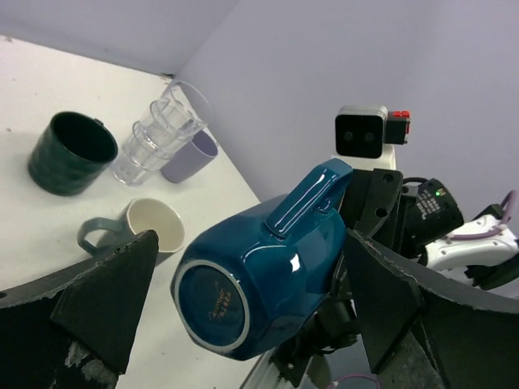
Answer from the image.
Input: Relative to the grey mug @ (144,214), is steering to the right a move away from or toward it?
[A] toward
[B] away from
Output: [B] away from
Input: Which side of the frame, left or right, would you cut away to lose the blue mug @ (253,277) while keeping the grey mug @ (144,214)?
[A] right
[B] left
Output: [A] right
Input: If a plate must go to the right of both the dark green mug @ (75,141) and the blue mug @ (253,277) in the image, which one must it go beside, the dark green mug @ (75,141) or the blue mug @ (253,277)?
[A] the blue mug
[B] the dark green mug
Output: [A] the blue mug
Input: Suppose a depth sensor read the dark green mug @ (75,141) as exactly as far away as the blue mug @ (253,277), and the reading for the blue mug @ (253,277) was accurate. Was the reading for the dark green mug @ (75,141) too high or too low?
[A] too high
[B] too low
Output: [B] too low
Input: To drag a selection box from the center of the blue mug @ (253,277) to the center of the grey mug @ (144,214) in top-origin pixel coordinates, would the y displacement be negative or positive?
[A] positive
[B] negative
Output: [B] negative
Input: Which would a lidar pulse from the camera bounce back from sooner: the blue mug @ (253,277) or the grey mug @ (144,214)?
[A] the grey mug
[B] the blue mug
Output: [B] the blue mug
